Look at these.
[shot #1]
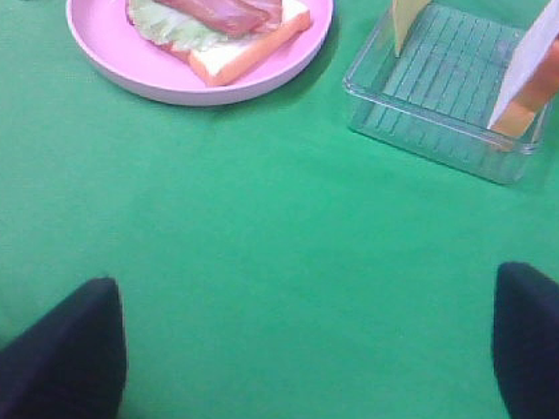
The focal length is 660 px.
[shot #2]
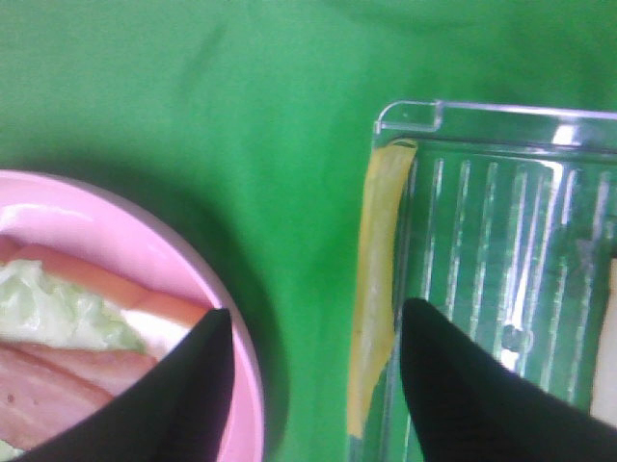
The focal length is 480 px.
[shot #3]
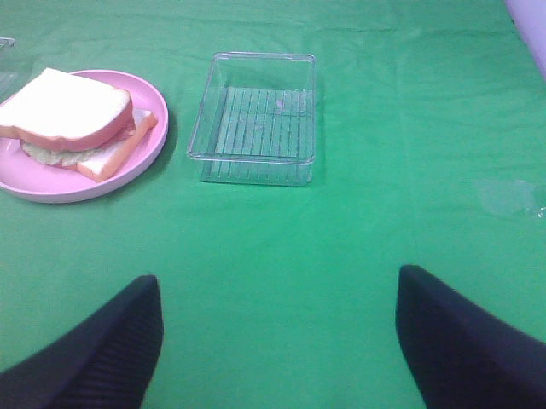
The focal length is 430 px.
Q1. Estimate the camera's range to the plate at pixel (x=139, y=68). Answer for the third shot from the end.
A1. Around 49.5cm.

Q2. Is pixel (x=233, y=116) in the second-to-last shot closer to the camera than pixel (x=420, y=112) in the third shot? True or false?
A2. True.

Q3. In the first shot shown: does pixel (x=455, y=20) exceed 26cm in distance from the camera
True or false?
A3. True.

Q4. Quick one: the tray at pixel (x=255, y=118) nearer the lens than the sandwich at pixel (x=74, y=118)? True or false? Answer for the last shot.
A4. False.

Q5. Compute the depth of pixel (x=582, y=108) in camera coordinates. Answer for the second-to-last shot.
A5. Around 20.2cm.

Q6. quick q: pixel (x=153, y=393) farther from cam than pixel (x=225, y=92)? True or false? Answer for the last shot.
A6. False.

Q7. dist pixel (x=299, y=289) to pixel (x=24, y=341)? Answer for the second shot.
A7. Around 12.5cm.

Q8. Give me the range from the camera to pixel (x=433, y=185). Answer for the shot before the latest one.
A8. Around 21.3cm.

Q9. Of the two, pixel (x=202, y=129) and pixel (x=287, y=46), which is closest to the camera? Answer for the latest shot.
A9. Pixel (x=202, y=129).

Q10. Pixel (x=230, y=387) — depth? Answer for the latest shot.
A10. Around 33.2cm.

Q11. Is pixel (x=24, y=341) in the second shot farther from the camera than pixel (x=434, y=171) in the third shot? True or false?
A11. False.

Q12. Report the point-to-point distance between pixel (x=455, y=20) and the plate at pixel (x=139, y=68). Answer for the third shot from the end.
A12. Around 26.5cm.

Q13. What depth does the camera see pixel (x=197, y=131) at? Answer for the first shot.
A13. Around 46.9cm.

